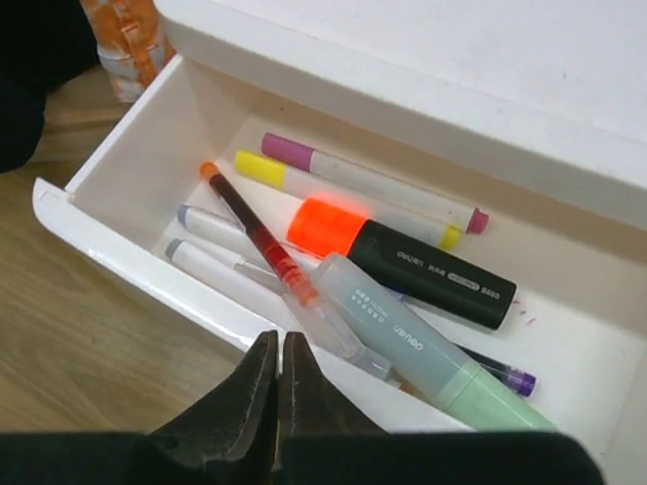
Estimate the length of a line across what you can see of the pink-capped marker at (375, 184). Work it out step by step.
True span ≈ 12.0 cm
Edges: (262, 143), (485, 225)
Span in pixels = √((485 − 262)² + (225 − 143)²) = 238 px
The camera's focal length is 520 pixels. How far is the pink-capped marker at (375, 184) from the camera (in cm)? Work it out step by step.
Distance from the camera = focal length × true span / span in pixels = 520 × 12.0 / 238 = 26.2 cm
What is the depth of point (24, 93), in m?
0.427
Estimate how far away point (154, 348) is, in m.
0.423
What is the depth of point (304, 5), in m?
0.220
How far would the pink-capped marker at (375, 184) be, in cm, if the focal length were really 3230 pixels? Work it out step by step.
Distance from the camera = focal length × true span / span in pixels = 3230 × 12.0 / 238 = 162.9 cm
